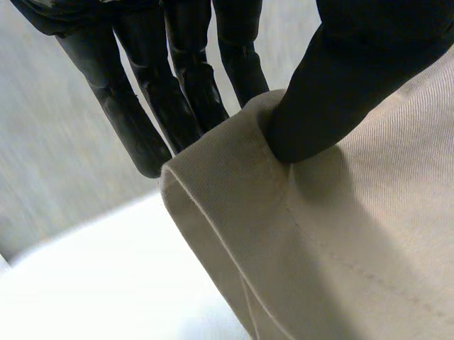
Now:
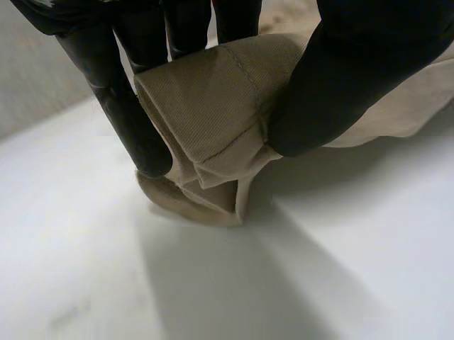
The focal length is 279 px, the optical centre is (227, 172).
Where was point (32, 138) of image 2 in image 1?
[81, 243]
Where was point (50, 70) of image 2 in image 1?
[105, 179]
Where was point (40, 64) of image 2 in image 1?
[98, 174]
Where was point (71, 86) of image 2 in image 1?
[120, 192]
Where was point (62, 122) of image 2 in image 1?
[109, 227]
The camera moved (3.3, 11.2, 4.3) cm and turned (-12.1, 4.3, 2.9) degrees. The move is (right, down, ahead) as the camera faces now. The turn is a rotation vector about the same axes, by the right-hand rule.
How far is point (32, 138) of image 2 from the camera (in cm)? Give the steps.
Match in image 1: (81, 243)
Lens distortion: small
With the camera's turn undone = (81, 243) rotated by (12.1, -4.3, -2.9) degrees = (61, 192)
Disparity in y = 192 - 138 = 54 px
Pixels from centre = 192 - 172 = 20 px
Depth = (focal length * move down - pixels from centre * move ahead) / disparity = (279 * 11.2 - 20 * 4.3) / 54 = (3124.8 - 86) / 54 = 3038.8 / 54 = 56.3 cm
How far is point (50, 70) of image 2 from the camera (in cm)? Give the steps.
Match in image 1: (105, 179)
Lens distortion: small
With the camera's turn undone = (105, 179) rotated by (12.1, -4.3, -2.9) degrees = (76, 126)
Disparity in y = 126 - 70 = 56 px
Pixels from centre = 126 - 172 = -46 px
Depth = (focal length * move down - pixels from centre * move ahead) / disparity = (279 * 11.2 - (-46) * 4.3) / 56 = (3124.8 - (-197.8)) / 56 = 3322.6 / 56 = 59.3 cm
